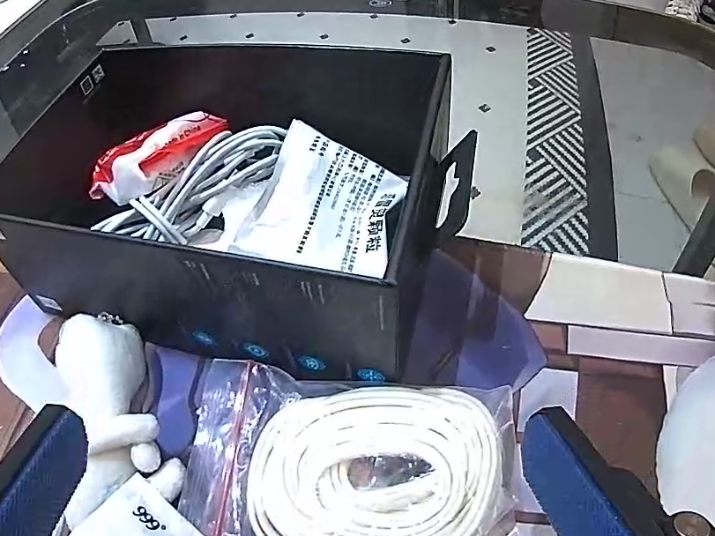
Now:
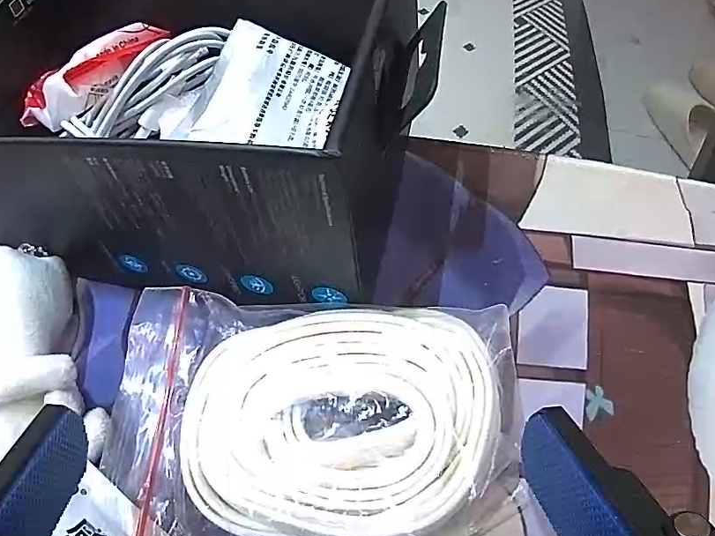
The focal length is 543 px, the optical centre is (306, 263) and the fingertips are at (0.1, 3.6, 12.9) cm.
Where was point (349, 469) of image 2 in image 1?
[384, 512]
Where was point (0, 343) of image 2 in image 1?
[90, 404]
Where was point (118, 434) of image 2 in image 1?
[193, 480]
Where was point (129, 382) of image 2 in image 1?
[201, 438]
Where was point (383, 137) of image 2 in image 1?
[421, 253]
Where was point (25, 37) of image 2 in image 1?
[91, 113]
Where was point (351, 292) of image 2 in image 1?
[389, 374]
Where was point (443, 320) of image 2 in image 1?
[461, 398]
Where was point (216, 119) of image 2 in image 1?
[276, 216]
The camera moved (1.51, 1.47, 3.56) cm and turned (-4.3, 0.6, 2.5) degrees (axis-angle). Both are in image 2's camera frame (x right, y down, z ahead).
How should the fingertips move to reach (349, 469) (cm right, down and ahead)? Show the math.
Same point in image 1: (384, 512)
Lens distortion: too large to triangulate
Depth by eye ≈ 12.2 cm
Right of the camera ≈ 1.0 cm
Down from the camera ≈ 4.9 cm
From the fingertips = (right, down, depth) − fingertips = (1.0, 4.9, 12.2) − (0.1, 3.6, 12.9) = (0.9, 1.3, -0.7) cm
Is that point where the fingertips would close? maybe
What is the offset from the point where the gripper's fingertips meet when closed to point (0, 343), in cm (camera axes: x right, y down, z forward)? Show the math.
Same point in image 1: (90, 404)
Lens distortion: too large to triangulate
Depth by eye ≈ 14.3 cm
Right of the camera ≈ -9.2 cm
Down from the camera ≈ 2.4 cm
From the fingertips = (right, down, depth) − fingertips = (-9.2, 2.4, 14.3) − (0.1, 3.6, 12.9) = (-9.3, -1.2, 1.4) cm
Is that point where the fingertips would close? no
